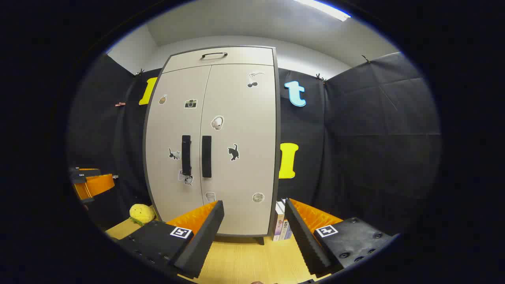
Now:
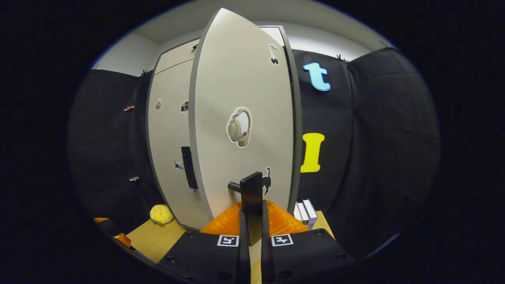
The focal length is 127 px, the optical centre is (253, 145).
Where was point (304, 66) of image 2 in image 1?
[285, 84]
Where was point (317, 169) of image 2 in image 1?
[292, 175]
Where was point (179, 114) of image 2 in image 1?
[183, 109]
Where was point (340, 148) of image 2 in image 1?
[313, 156]
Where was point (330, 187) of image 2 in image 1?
[306, 193]
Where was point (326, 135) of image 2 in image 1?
[300, 145]
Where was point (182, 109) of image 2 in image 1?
[186, 105]
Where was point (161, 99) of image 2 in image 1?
[166, 95]
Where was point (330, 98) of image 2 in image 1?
[304, 113]
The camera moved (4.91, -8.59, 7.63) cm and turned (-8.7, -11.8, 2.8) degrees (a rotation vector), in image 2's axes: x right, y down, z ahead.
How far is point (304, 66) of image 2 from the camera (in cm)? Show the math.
Match in image 1: (285, 84)
Lens distortion: too large to triangulate
Estimated depth ~ 70.3 cm
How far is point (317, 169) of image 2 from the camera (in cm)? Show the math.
Match in image 1: (292, 175)
Lens distortion: too large to triangulate
Estimated depth ~ 86.3 cm
